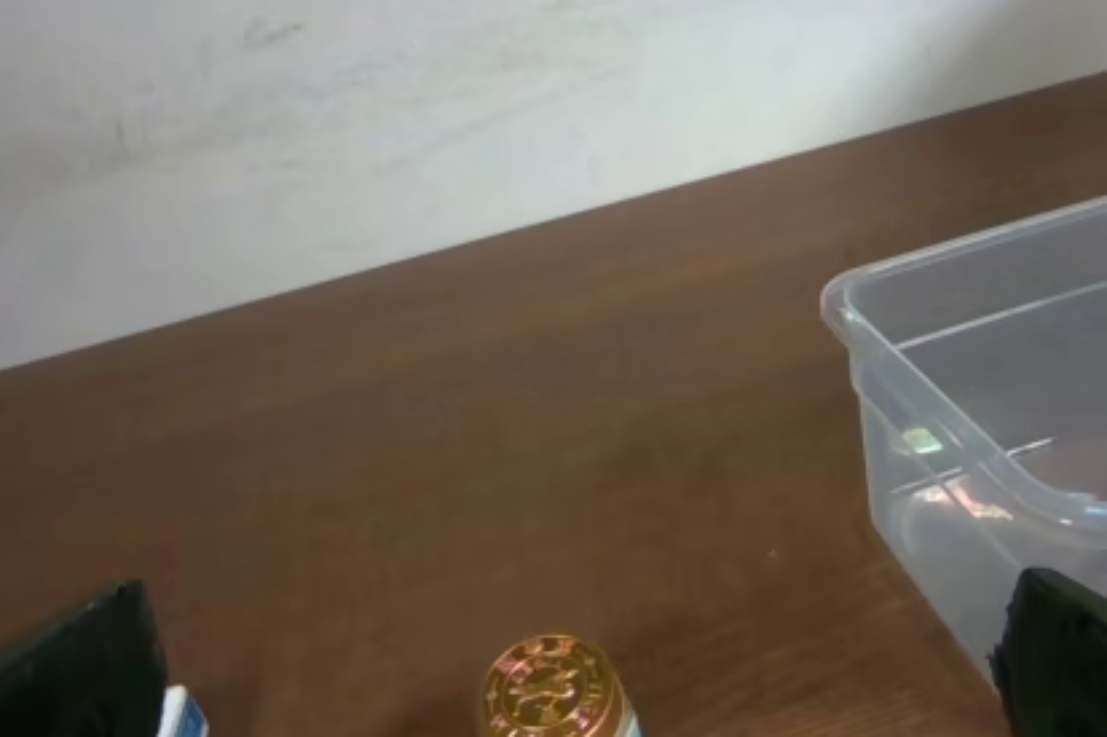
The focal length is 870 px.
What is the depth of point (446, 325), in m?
0.524
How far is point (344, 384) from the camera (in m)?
0.487
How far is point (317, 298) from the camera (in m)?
0.592
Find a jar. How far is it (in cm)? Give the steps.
Pixel: (553, 716)
Endpoints: (478, 712), (633, 712)
Apparent span = 633 - 478 = 155 px
Actual span ≈ 4.1 cm
Depth = focal length × actual span / apparent span = 870 × 4.1 / 155 = 23.0 cm
